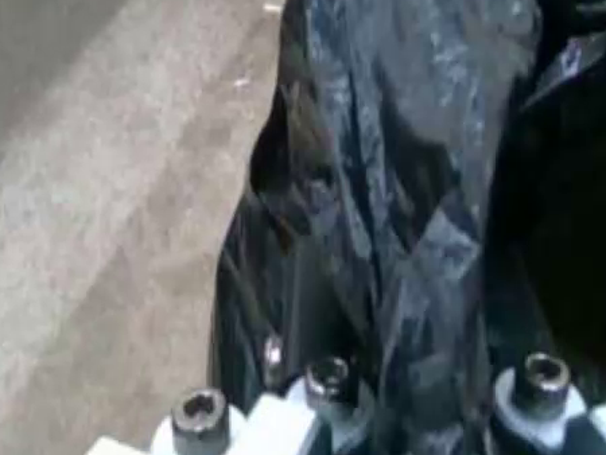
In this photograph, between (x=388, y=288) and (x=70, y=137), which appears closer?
(x=388, y=288)

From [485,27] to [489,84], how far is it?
0.010 m

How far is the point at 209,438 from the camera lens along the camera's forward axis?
9.3 cm

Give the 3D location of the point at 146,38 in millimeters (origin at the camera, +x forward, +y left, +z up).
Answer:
(786, 185, 168)

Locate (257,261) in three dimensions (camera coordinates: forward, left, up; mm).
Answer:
(142, 10, -5)

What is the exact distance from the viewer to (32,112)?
2.306 ft

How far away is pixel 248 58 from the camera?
78.0 centimetres

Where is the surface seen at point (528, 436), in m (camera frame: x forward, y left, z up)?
(0.092, -0.032, -0.022)

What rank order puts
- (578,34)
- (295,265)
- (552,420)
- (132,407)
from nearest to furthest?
1. (552,420)
2. (295,265)
3. (578,34)
4. (132,407)

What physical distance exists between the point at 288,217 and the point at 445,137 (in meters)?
0.037

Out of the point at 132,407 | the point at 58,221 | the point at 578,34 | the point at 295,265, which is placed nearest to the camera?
the point at 295,265

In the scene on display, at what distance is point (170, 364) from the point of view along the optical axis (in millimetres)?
553

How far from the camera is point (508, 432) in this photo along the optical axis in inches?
3.65

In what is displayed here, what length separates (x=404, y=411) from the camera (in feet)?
0.302

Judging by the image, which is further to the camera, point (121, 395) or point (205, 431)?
point (121, 395)

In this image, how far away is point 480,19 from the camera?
0.371 feet

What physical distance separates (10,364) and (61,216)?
127 millimetres

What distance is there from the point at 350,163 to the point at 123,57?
701mm

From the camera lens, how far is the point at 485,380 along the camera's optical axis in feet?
0.306

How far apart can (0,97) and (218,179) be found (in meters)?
0.249

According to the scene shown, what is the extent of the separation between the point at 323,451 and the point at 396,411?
0.011 metres

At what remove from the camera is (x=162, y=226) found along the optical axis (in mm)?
631
